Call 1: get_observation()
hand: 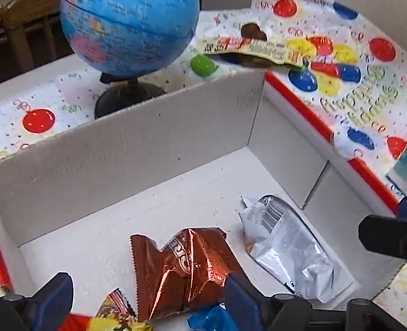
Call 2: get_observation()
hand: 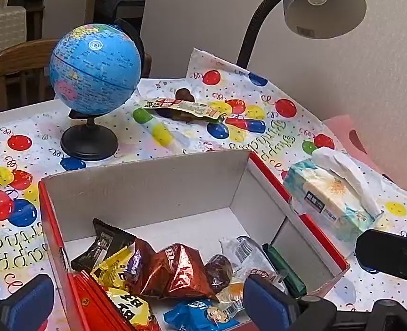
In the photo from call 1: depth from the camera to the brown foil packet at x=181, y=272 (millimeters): 252
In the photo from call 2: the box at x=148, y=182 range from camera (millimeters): 429
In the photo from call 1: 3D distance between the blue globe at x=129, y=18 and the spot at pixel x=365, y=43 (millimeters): 421
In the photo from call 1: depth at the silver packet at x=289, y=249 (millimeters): 309
